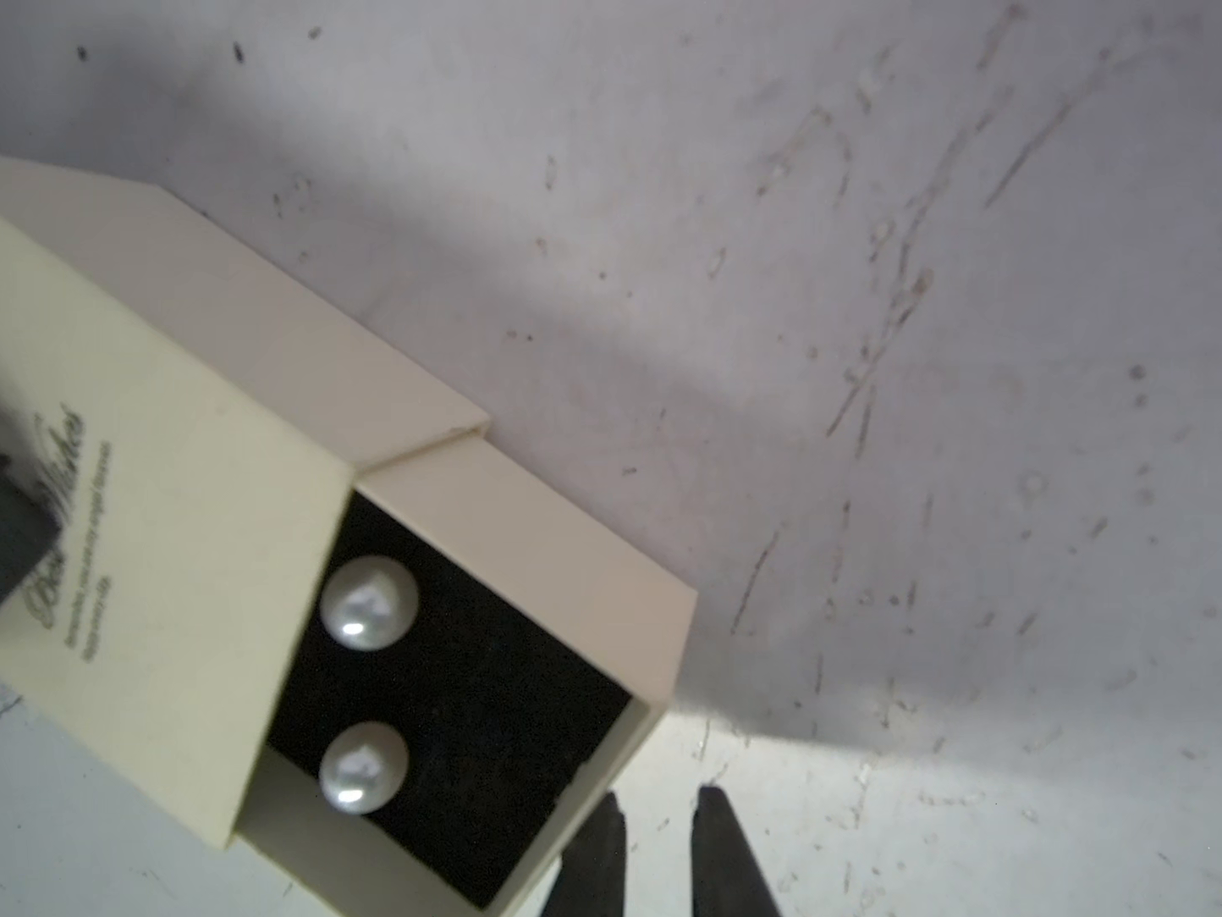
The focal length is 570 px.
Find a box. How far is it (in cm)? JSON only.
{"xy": [235, 446], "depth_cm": 7.9}
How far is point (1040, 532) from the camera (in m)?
0.087
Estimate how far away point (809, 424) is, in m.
0.092
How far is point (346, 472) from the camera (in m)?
0.076
